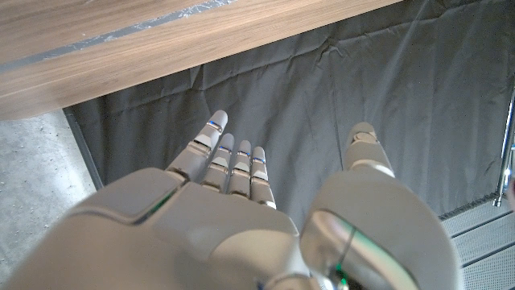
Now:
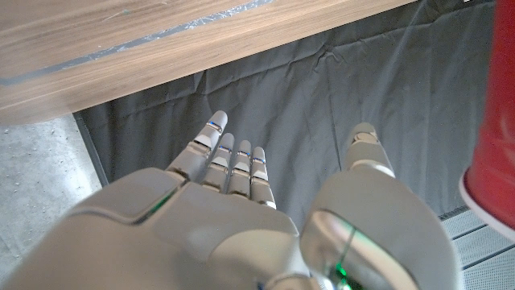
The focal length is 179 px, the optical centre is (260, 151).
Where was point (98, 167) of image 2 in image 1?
[90, 165]
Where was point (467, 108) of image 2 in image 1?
[471, 107]
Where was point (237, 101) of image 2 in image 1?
[236, 97]
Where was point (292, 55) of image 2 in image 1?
[293, 49]
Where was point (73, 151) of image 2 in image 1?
[64, 149]
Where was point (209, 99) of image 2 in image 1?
[206, 95]
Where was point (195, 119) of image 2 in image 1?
[191, 116]
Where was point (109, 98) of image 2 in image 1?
[101, 93]
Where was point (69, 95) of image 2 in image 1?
[56, 89]
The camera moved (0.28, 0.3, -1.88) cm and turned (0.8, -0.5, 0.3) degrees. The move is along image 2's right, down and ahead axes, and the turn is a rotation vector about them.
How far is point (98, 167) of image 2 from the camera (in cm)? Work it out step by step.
Match in image 1: (90, 165)
Lens distortion: small
Without the rotation = (90, 165) rotated by (-0.8, 0.5, -0.3) degrees = (93, 168)
Parallax in x = 93 - 98 = -5 px, too small to triangulate
Depth by eye: about 55.1 cm
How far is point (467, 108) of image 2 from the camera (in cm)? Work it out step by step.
Match in image 1: (471, 107)
Lens distortion: small
Without the rotation = (471, 107) rotated by (-0.8, 0.5, -0.3) degrees = (474, 108)
Parallax in x = 474 - 467 = 7 px, too small to triangulate
Depth by eye: about 70.9 cm
